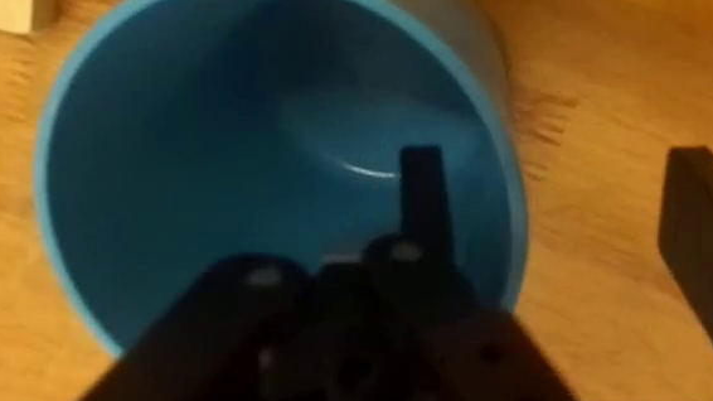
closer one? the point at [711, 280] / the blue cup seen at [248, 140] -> the point at [711, 280]
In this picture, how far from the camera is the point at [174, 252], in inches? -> 6.9 in
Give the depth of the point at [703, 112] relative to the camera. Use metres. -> 0.203 m
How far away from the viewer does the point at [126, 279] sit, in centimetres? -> 16.2 cm
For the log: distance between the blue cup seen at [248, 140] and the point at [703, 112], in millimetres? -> 103 mm
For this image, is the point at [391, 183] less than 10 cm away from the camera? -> no
